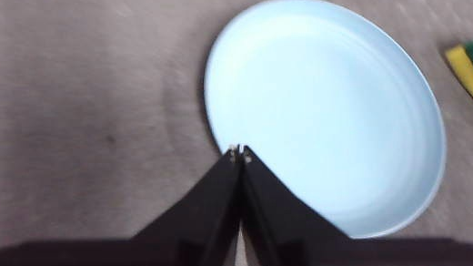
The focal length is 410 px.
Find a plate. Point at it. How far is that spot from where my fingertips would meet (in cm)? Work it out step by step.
Where the fingertips would meet: at (239, 159), depth ≈ 13.3 cm
Plate: at (308, 85), depth ≈ 35.1 cm
Forward = object depth − fingertip depth = 35.1 − 13.3 = 21.8 cm
Right of the fingertips ≈ 5.9 cm
Down from the fingertips ≈ -1.9 cm
Distance = √(forward² + right² + down²) = √(21.8² + 5.9² + (-1.9)²) = 22.7 cm
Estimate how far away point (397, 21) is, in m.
0.434
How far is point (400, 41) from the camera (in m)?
0.420
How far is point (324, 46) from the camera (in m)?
0.375
